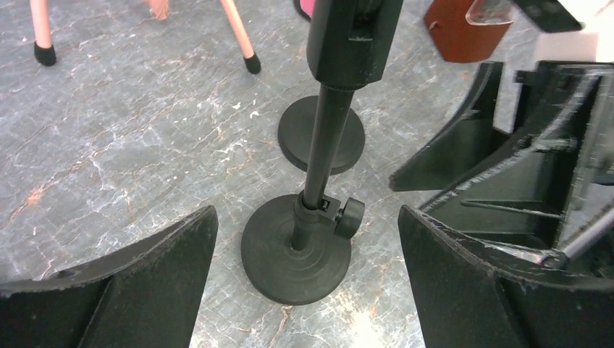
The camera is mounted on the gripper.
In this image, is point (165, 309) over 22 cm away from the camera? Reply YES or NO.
NO
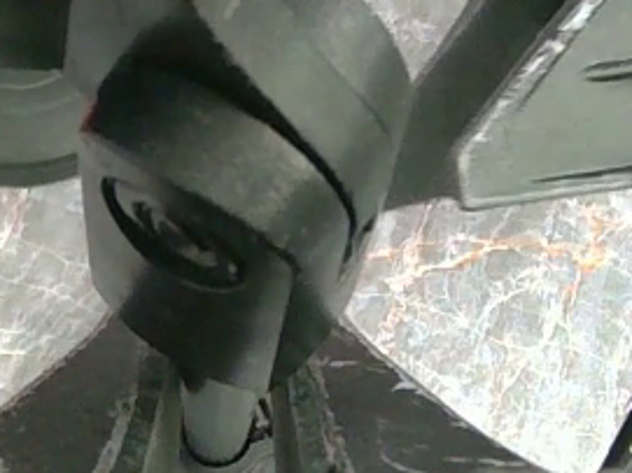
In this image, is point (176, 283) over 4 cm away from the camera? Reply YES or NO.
YES
